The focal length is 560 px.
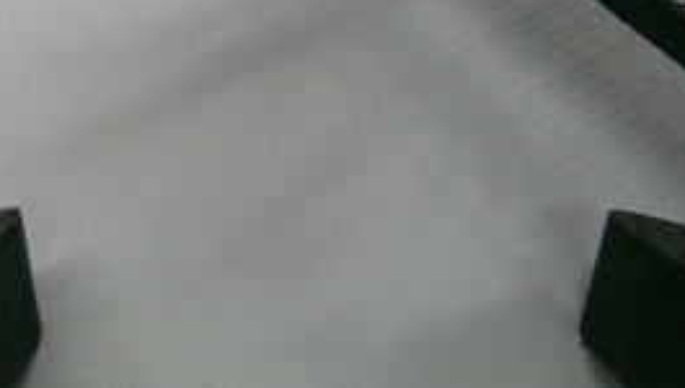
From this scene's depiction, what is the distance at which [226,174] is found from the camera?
5.14 inches

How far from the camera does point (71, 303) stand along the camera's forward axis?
0.368 feet

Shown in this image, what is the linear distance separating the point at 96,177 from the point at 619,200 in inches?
4.81

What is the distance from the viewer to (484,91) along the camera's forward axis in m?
0.149

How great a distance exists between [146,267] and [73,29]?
72 mm

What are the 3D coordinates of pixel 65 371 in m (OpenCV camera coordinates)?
(-0.056, 0.036, 0.106)

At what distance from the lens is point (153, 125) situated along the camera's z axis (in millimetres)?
135

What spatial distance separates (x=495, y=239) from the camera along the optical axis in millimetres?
131

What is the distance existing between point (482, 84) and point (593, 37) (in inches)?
1.39

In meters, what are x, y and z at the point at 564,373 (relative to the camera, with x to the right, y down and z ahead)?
(0.045, 0.037, 0.118)

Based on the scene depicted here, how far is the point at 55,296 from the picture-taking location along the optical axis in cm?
11.3

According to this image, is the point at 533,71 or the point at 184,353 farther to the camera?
the point at 533,71

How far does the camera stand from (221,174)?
0.130m

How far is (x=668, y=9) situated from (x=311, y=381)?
110 mm

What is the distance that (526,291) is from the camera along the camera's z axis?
126 mm

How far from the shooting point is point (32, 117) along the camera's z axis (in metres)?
0.131

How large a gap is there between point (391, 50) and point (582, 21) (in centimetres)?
5.3

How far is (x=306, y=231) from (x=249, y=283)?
0.018 m

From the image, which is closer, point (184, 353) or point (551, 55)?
point (184, 353)

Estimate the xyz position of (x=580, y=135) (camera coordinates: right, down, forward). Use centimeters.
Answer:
(5.7, -1.4, 14.6)
